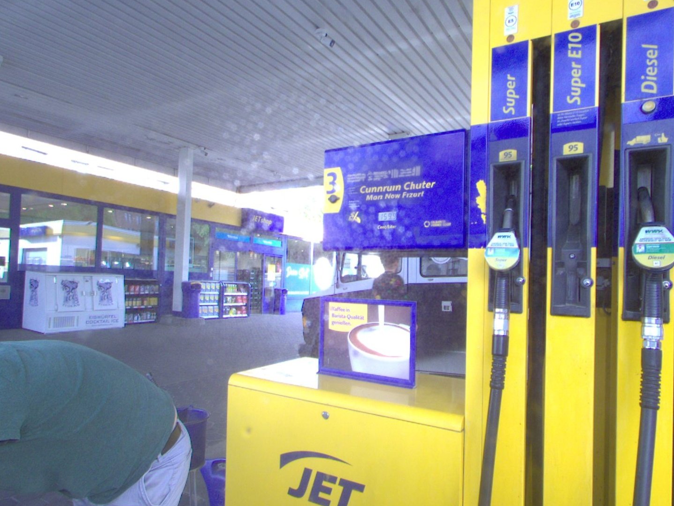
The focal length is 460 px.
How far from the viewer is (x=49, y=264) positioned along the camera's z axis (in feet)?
34.3

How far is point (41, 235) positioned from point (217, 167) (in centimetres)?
567

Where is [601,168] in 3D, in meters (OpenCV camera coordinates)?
(0.64, -0.20, 1.16)

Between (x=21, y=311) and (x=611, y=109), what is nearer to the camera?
(x=611, y=109)

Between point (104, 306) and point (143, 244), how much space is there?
304 inches

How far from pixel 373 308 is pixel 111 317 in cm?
772

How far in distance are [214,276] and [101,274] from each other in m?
4.69

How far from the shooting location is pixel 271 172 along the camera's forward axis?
15.0m

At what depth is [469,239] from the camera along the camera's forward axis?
122 centimetres

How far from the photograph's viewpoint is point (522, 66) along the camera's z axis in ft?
4.47

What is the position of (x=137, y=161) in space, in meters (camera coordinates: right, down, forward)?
(-6.03, -2.63, 13.70)

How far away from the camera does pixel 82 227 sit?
51.7 ft

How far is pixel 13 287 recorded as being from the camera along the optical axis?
9.38 meters

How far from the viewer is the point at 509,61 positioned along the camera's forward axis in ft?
3.90

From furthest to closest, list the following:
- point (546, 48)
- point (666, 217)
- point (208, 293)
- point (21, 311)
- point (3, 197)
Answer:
point (208, 293) → point (3, 197) → point (21, 311) → point (546, 48) → point (666, 217)

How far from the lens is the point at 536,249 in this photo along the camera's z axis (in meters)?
1.31

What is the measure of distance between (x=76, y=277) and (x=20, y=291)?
1.17 metres

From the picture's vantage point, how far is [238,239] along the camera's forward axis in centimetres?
1534

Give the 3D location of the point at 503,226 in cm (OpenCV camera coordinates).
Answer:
(48, -7, 135)

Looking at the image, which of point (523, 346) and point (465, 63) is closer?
point (465, 63)

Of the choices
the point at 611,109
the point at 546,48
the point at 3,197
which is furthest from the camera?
the point at 3,197

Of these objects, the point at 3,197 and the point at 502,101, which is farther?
the point at 3,197

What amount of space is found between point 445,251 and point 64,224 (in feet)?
55.1
